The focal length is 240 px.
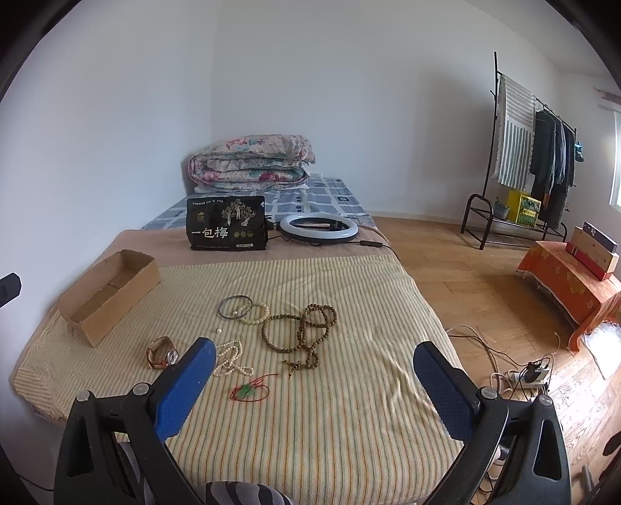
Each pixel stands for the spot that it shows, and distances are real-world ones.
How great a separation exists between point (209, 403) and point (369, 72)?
2.054 metres

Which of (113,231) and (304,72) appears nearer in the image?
(113,231)

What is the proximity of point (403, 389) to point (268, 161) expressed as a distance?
1.291m

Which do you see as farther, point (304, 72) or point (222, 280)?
point (304, 72)

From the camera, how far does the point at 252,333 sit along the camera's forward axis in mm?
396

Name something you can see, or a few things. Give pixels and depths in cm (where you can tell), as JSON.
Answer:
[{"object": "long brown bead necklace", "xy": [303, 333]}, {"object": "brown-strap watch", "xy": [162, 352], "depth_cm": 33.3}, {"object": "dark bangle", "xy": [234, 306]}, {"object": "cream bead bracelet", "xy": [256, 314]}, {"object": "green pendant", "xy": [250, 391], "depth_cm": 29.7}, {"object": "white pearl strand", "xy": [229, 359]}]

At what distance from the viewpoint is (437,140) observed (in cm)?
158.2

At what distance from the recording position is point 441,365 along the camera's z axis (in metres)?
0.077

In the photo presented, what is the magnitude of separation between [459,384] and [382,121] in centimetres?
194.4

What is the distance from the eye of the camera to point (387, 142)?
63.65 inches

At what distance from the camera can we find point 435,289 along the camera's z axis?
1.095 m

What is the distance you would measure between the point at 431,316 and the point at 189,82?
5.620 ft

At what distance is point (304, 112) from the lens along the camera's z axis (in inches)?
58.45

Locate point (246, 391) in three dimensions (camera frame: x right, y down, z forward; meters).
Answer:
(-0.092, 0.171, 0.296)

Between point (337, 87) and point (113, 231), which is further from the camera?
point (337, 87)

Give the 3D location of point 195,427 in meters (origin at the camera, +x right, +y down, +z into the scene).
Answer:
(-0.152, 0.207, 0.236)

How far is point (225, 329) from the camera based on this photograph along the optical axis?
15.64 inches

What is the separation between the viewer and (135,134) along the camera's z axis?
69.1 centimetres
